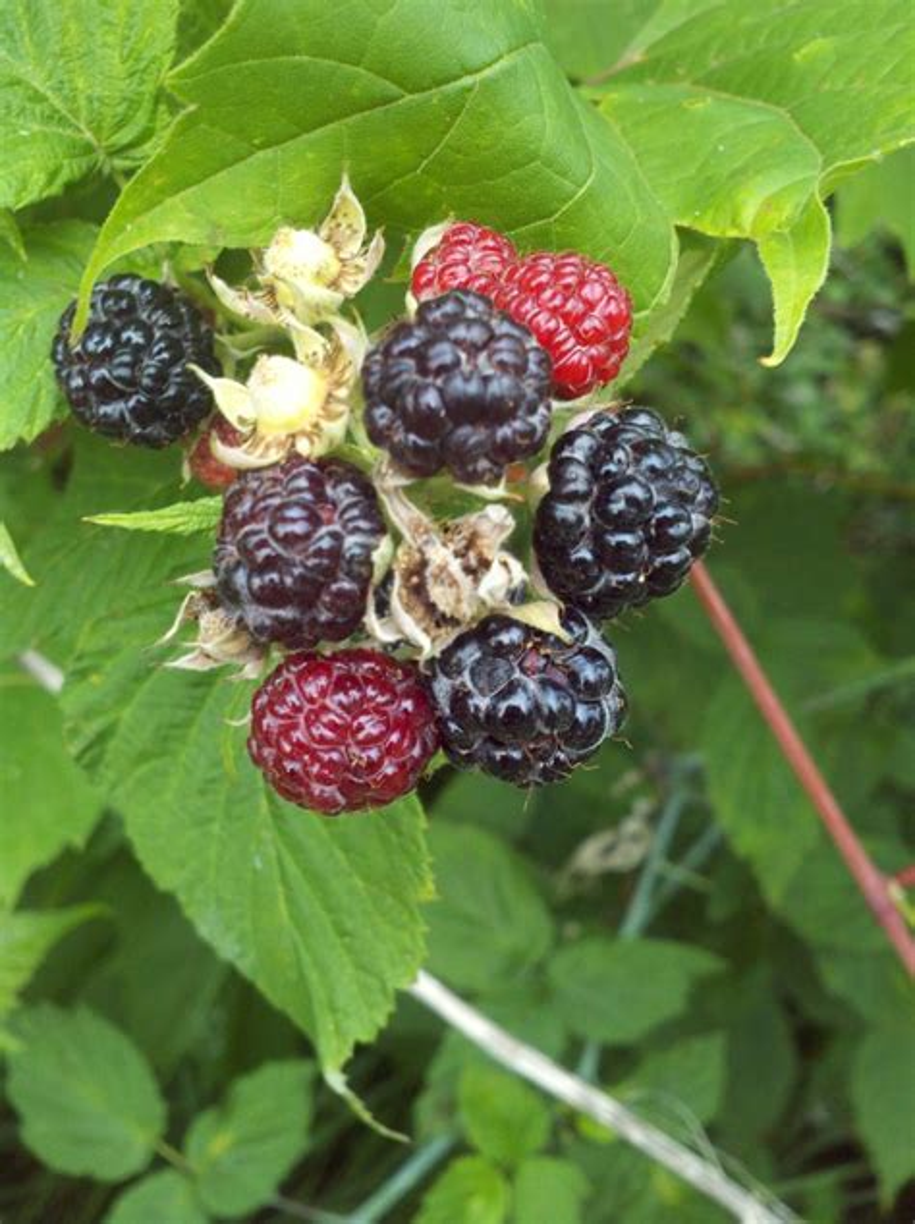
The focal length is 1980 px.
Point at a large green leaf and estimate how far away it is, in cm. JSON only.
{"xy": [249, 836], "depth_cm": 15.8}
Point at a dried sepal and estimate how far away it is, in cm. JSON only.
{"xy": [443, 574], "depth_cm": 12.2}
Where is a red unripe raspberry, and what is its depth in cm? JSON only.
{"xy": [342, 730], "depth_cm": 12.3}
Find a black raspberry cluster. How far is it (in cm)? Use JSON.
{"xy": [360, 531], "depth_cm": 12.2}
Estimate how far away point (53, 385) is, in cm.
14.1
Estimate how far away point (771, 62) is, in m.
0.147
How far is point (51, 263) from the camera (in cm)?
14.3
